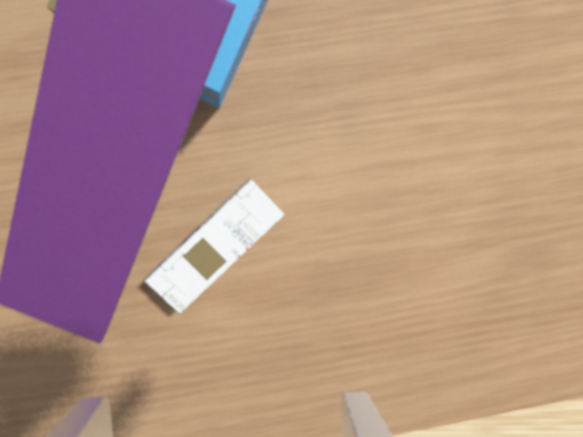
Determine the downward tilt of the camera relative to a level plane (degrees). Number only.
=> 79
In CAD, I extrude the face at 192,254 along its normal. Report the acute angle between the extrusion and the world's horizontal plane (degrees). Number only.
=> 90
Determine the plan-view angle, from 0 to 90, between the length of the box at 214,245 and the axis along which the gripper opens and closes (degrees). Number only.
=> 41
